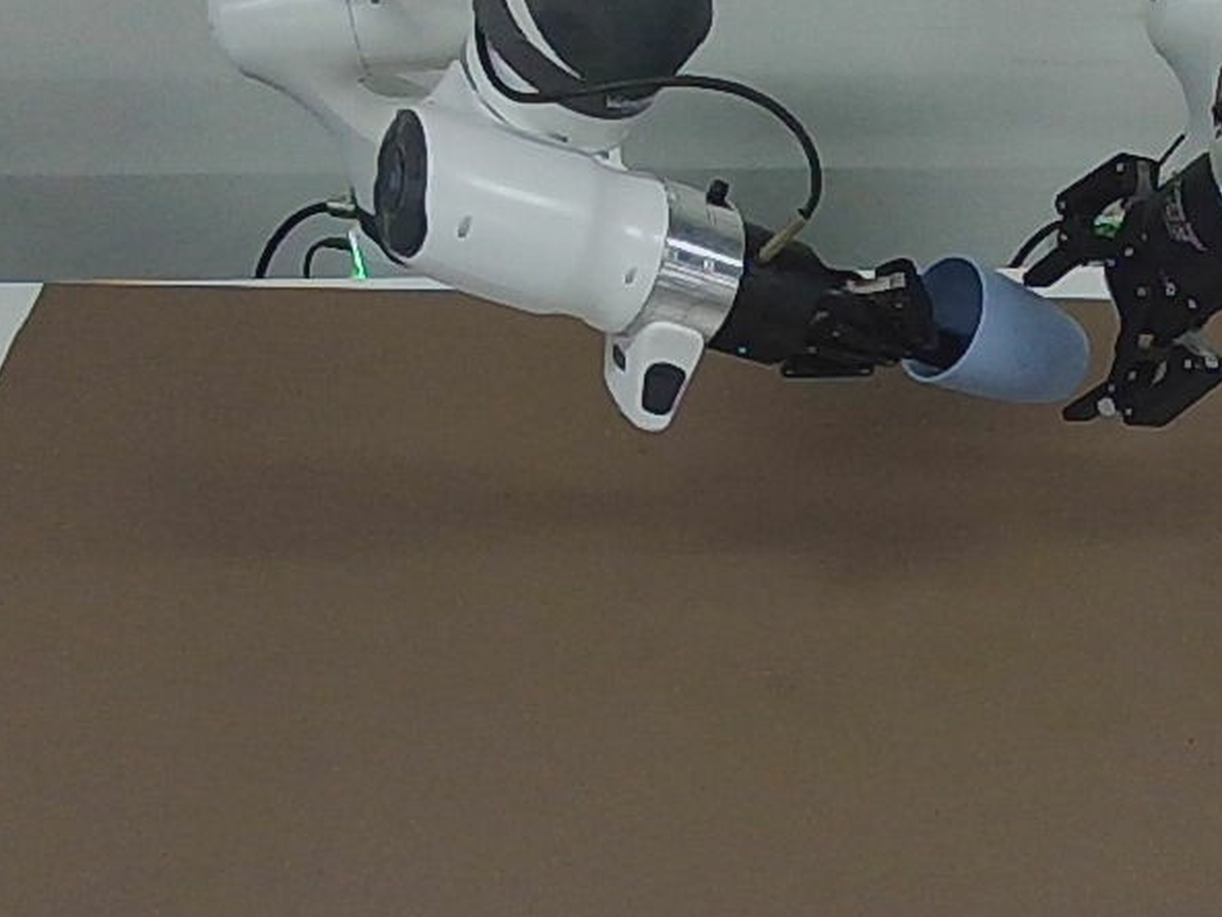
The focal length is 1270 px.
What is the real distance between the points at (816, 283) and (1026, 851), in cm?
45.0
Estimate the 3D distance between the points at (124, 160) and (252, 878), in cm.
136.9
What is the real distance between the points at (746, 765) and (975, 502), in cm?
31.5
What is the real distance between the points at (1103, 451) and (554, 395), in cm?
50.0
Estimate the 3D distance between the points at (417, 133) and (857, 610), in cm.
54.9
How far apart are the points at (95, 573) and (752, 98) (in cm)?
111.6
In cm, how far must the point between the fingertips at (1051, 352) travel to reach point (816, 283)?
16.1
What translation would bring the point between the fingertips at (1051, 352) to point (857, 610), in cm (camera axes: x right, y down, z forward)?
-10.8, 17.2, 25.4
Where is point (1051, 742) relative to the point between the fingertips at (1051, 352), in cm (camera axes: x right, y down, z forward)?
3.7, 26.9, 18.9
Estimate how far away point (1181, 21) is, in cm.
113.7
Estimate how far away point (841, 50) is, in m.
1.74
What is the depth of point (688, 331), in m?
0.68
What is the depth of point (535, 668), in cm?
99.3
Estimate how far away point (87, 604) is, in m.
1.02
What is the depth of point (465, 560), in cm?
105.1
